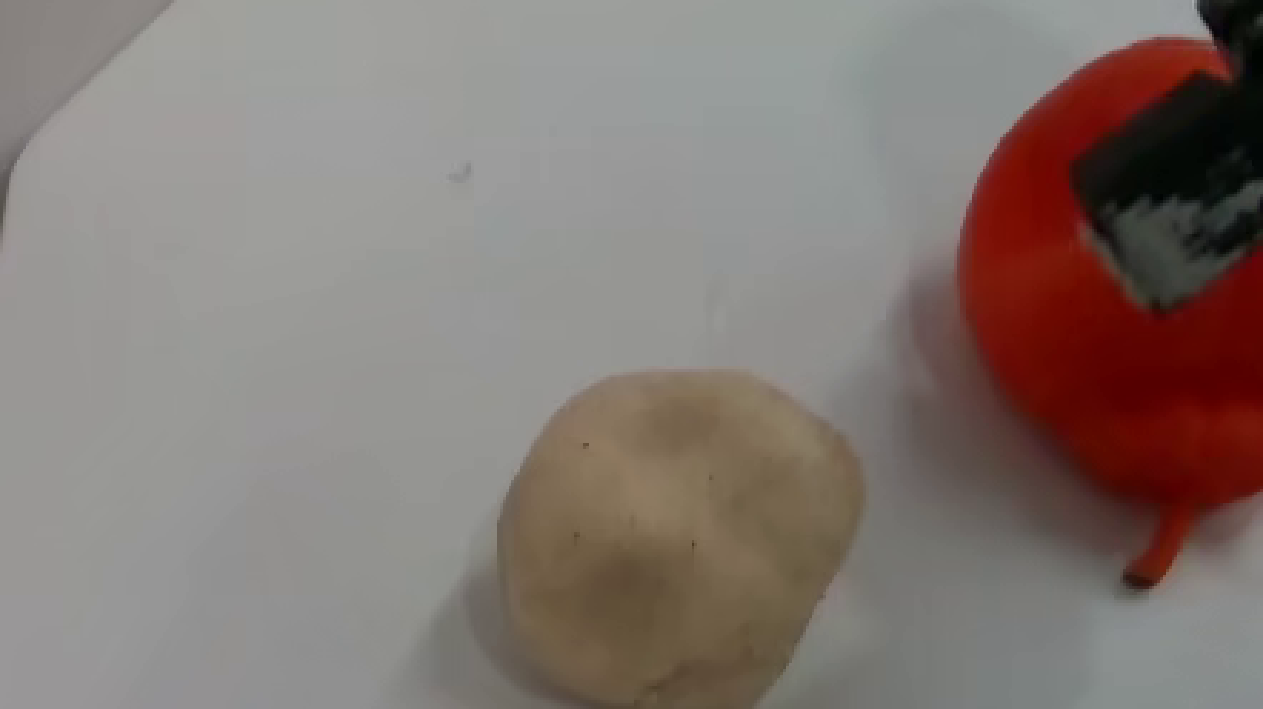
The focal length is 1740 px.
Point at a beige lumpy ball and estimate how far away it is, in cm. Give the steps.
Location: (678, 521)
Edge pixels: (589, 699), (751, 374)
Size in the image = sqrt((751 - 589)^2 + (699 - 374)^2) = 363 px
Physical size ≈ 6.1 cm
Distance from the camera = focal length * physical size / size in the image = 1740 * 6.1 / 363 = 29.2 cm
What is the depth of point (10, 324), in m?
0.380
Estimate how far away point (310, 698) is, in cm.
31.4
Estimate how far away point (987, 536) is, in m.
0.327
